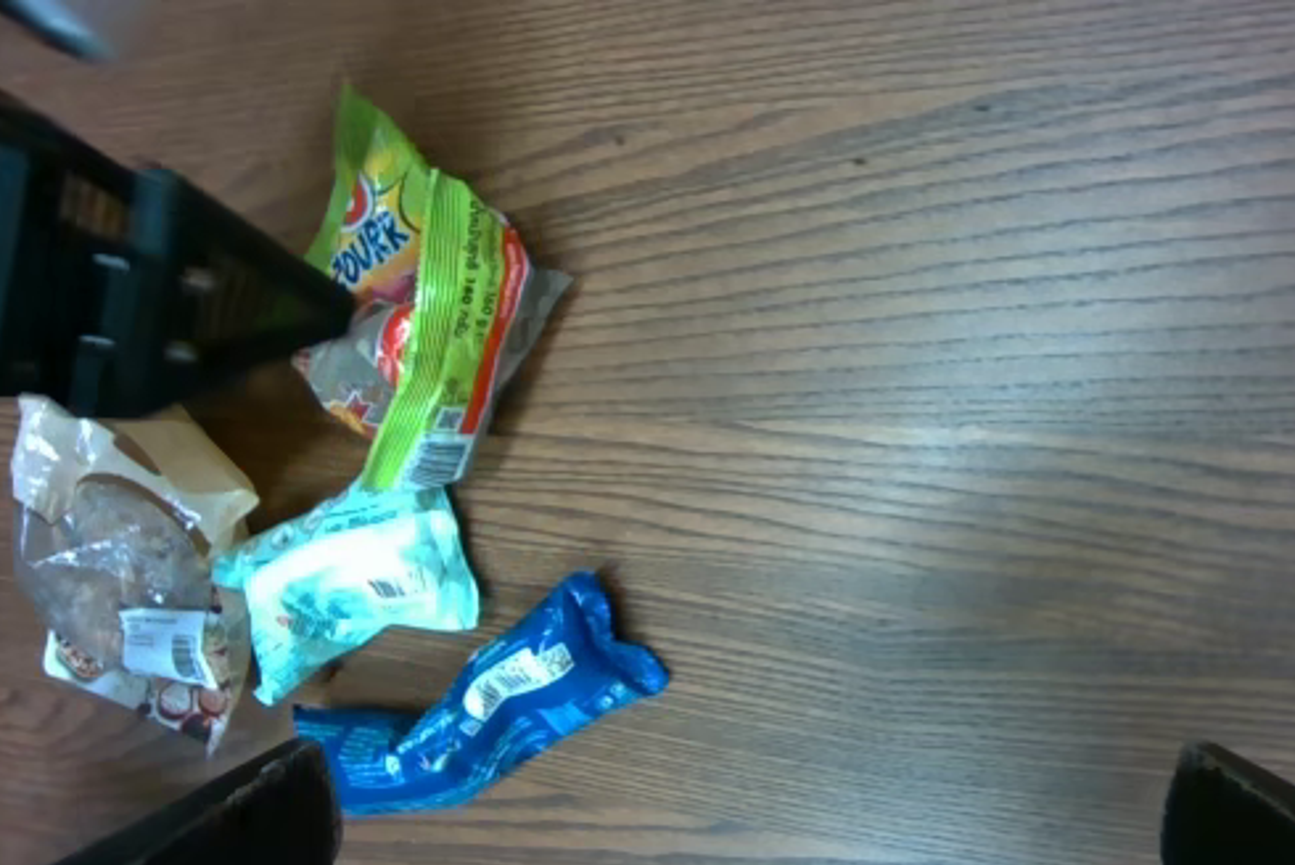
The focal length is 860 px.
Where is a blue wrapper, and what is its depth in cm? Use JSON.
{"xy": [556, 673], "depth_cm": 33.6}
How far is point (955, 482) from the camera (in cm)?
31.4
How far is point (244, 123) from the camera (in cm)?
41.4
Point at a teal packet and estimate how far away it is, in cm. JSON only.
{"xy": [358, 570], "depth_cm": 35.9}
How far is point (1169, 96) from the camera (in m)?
0.285
